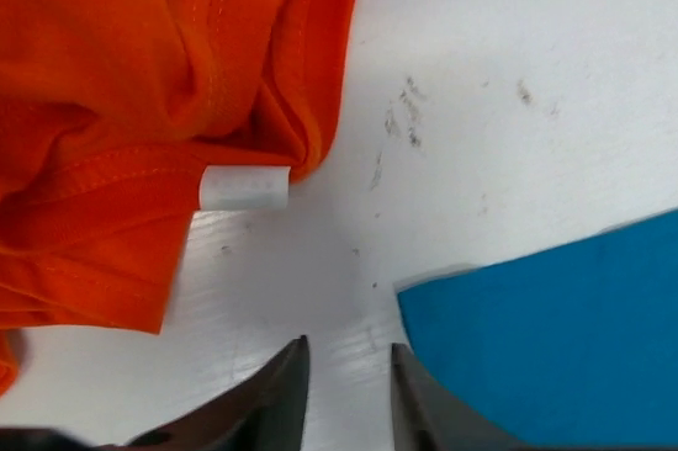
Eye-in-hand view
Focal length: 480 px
Measured against the claw, the cloth @ (620, 338) lies right.
The range from the camera to the cloth @ (620, 338) is 22.0 centimeters.
